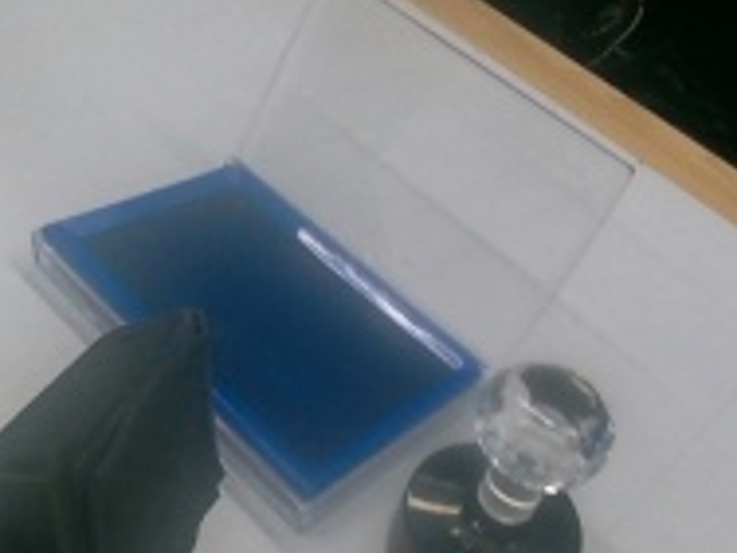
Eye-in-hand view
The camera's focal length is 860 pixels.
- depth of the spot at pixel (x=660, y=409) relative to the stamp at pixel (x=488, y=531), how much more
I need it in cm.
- Seen from the camera, the spot at pixel (x=660, y=409) lies further off than the stamp at pixel (x=488, y=531) by about 9.2 cm.
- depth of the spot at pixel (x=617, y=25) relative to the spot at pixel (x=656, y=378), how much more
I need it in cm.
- Seen from the camera, the spot at pixel (x=617, y=25) lies further off than the spot at pixel (x=656, y=378) by about 163.1 cm.
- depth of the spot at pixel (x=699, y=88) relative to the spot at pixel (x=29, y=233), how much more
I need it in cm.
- Seen from the camera, the spot at pixel (x=699, y=88) lies further off than the spot at pixel (x=29, y=233) by about 169.5 cm.
